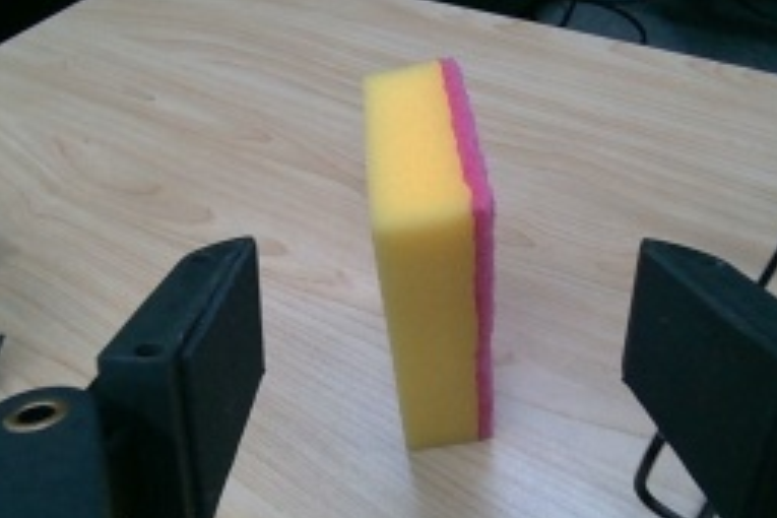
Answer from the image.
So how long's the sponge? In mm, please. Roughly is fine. 122 mm.
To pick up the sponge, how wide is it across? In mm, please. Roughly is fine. 28 mm.
